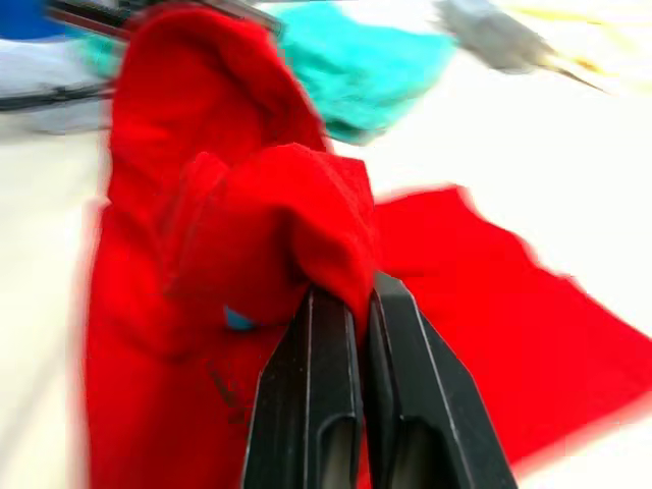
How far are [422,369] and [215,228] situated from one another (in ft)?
0.153

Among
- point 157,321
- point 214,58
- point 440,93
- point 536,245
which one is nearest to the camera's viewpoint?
point 214,58

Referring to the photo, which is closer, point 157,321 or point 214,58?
point 214,58

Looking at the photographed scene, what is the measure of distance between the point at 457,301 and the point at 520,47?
1.461 feet

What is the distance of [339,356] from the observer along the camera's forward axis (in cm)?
6.3

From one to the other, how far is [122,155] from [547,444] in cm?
20.7

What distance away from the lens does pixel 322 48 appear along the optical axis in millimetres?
415

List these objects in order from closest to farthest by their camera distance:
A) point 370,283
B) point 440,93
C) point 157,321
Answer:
1. point 370,283
2. point 157,321
3. point 440,93

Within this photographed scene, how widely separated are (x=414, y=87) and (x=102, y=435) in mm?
360

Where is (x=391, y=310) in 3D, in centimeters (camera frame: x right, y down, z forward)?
(1.1, 1.2, 7.0)

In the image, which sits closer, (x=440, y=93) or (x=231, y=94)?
(x=231, y=94)

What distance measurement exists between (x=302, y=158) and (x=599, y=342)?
0.656ft

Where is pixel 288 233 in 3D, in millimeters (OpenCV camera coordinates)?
(-8, -2, 78)

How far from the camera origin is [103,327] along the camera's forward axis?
0.600ft

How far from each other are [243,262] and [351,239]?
1.01 inches

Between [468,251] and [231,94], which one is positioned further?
[468,251]

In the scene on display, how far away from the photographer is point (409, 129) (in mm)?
379

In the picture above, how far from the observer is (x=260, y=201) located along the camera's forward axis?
75mm

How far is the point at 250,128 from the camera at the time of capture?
0.148 metres

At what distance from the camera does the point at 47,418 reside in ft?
0.520

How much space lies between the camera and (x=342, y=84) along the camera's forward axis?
37.8cm

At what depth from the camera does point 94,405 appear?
159mm

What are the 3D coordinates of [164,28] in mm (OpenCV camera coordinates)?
(-51, -67, 124)
